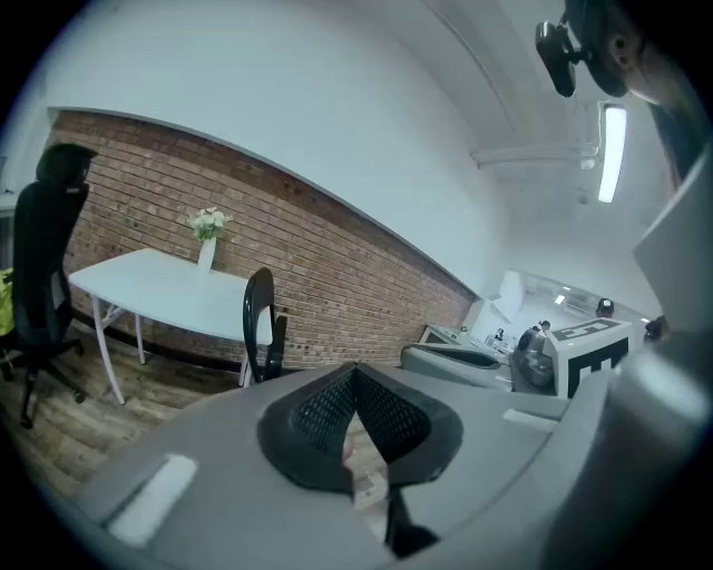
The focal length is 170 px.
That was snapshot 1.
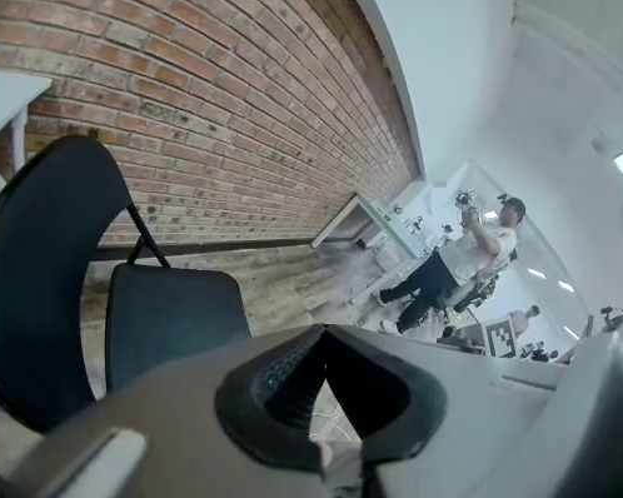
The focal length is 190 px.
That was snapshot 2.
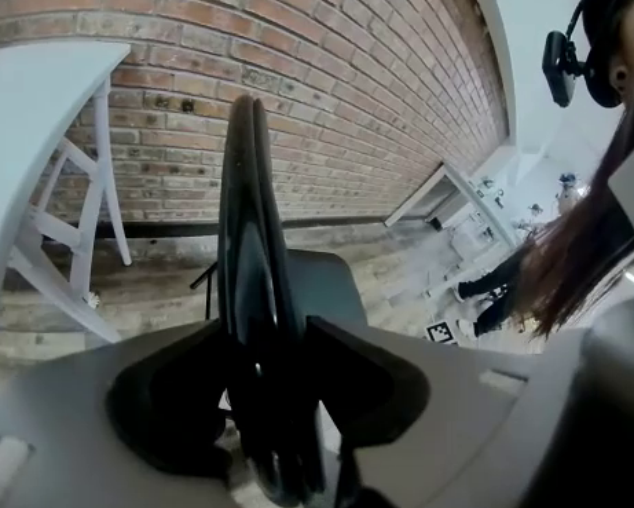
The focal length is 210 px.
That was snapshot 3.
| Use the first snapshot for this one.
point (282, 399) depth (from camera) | 0.2 ft |
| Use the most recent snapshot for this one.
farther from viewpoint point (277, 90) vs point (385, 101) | point (385, 101) |
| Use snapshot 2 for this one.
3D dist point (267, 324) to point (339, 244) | 5.5 ft |
